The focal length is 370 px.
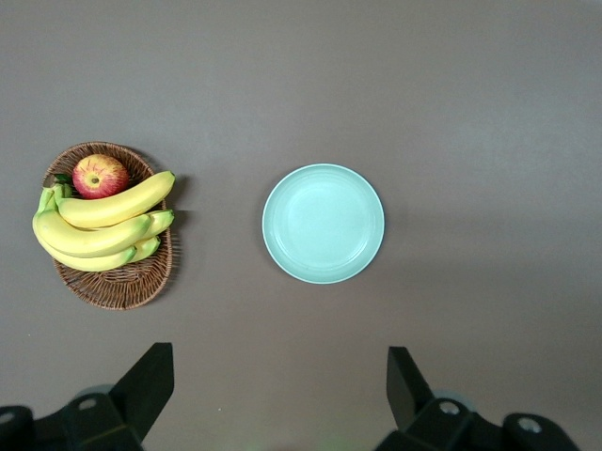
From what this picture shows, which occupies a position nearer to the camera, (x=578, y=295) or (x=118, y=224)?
(x=118, y=224)

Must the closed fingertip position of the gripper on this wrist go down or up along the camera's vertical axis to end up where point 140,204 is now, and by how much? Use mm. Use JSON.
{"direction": "up", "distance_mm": 100}

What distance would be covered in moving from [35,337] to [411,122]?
0.766 metres

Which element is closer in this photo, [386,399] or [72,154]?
[72,154]

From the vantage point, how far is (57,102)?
0.591 meters

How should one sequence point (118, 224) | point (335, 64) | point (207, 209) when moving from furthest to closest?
point (207, 209), point (335, 64), point (118, 224)

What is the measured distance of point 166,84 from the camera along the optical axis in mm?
586

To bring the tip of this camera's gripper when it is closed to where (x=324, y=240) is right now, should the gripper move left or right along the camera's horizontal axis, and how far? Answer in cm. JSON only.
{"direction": "right", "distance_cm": 4.6}

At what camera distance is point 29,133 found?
60.0cm

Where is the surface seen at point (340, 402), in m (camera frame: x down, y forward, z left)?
(0.321, 0.672, -0.067)

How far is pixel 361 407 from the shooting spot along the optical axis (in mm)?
672

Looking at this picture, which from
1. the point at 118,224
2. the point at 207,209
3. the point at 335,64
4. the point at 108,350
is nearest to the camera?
the point at 118,224

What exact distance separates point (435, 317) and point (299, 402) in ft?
0.963

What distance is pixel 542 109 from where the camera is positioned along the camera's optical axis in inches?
22.99

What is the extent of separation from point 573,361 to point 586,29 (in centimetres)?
55.6

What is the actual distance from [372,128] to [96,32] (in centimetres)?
46.7

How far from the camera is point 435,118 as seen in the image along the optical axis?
58.9cm

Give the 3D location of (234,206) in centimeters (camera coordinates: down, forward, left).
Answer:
(-3.9, 61.8, 11.7)

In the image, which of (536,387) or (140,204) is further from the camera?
(536,387)

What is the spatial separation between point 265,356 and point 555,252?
538 mm

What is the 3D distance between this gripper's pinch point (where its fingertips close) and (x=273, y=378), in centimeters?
54.7

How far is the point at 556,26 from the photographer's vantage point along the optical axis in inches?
22.23

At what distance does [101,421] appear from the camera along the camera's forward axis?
0.316 feet

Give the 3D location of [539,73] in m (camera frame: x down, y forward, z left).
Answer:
(-0.249, 0.575, -0.375)

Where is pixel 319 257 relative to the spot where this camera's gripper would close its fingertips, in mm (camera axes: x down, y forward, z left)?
(-14, 460, -37)

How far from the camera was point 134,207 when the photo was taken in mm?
538

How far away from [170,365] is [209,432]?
644mm
